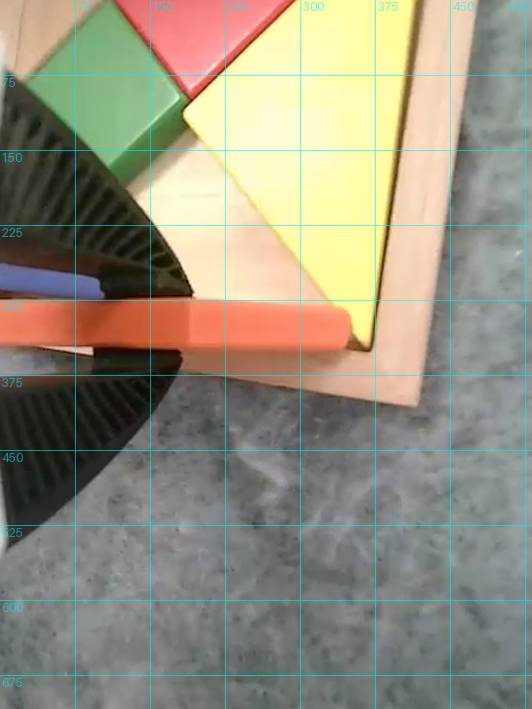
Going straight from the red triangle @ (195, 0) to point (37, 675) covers 0.177 m.
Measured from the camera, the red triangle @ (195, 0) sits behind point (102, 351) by 0.021 m.
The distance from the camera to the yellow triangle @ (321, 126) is 0.127 m.
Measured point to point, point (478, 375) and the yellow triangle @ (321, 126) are 0.066 m apart.
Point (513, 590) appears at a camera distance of 0.123 m.
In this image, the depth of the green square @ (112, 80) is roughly 0.143 m.
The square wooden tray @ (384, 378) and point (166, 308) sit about 0.050 m from each other.
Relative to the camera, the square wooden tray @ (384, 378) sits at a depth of 0.123 m.
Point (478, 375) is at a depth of 0.126 m.
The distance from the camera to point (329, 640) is 0.133 m.
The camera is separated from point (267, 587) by 0.137 m.
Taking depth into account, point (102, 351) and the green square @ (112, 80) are 0.075 m apart.
